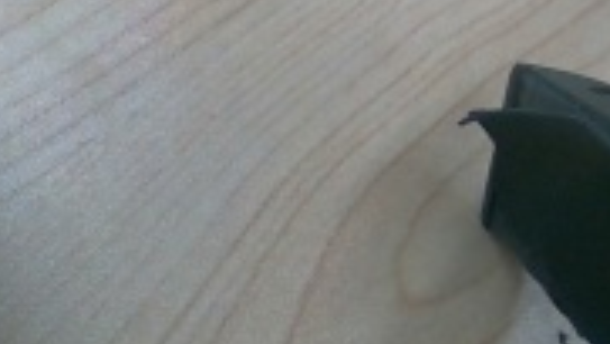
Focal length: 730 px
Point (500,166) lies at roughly 0.098 m from the camera.
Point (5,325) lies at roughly 0.093 m from the camera.
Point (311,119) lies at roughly 0.112 m from the camera.
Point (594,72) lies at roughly 0.124 m from the camera.
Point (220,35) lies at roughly 0.114 m from the camera.
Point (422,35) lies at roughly 0.121 m from the camera.
